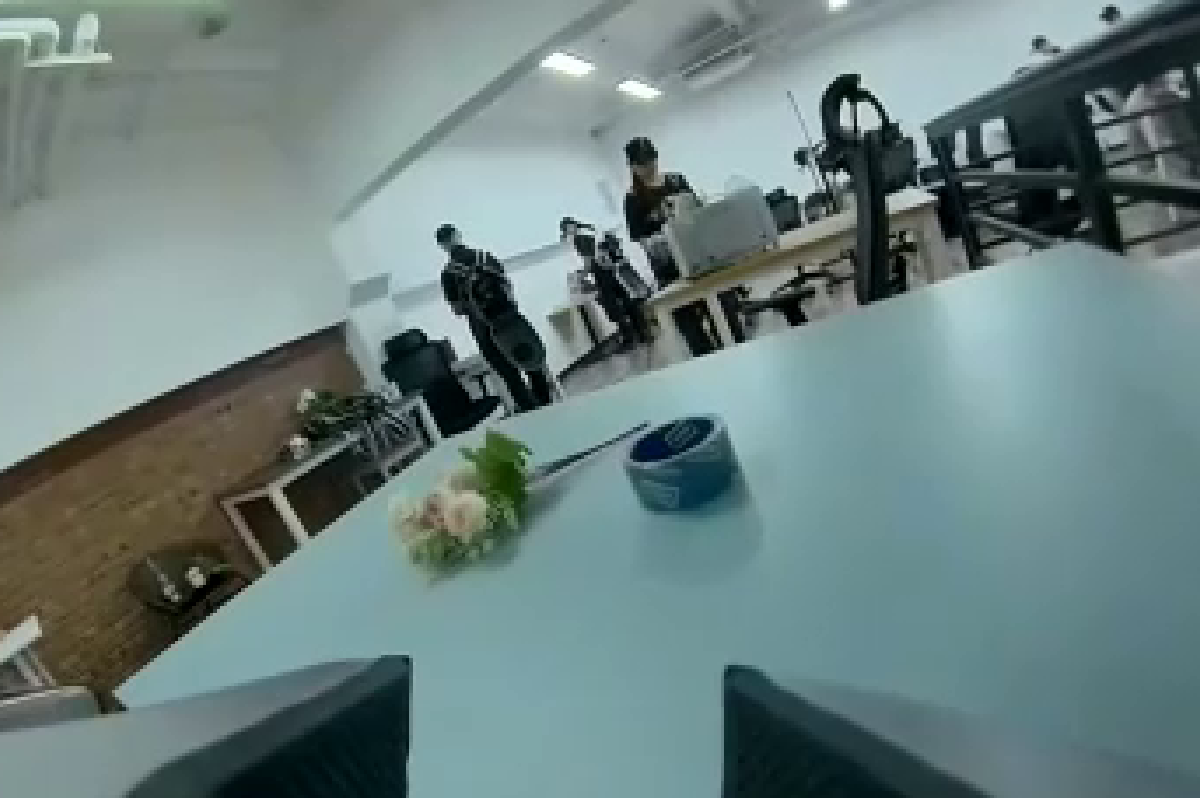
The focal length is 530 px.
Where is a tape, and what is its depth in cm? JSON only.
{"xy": [680, 460], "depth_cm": 39.4}
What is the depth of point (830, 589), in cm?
25.4
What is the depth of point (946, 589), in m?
0.21
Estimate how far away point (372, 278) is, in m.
3.69
